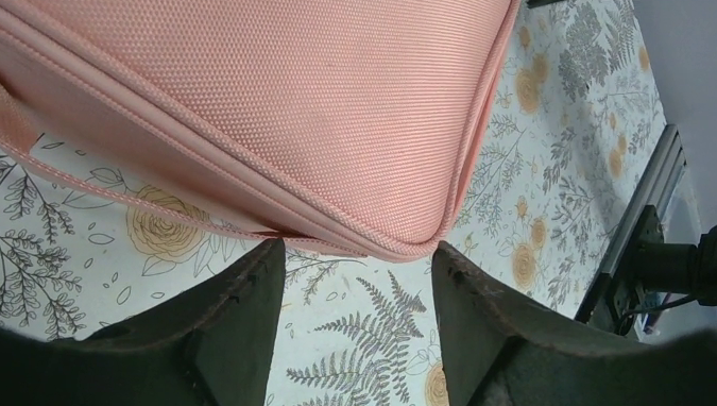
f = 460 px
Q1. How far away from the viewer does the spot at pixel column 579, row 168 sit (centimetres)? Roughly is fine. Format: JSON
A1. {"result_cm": 52}

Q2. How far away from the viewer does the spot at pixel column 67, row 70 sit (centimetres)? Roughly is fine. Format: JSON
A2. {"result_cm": 11}

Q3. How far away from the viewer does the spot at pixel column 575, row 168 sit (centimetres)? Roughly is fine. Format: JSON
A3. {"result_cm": 51}

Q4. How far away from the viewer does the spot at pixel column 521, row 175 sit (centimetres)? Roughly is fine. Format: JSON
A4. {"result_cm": 44}

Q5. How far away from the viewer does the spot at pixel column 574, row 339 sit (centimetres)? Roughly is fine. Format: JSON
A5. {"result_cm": 7}

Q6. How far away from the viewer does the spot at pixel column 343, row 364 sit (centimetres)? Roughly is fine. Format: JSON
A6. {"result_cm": 29}

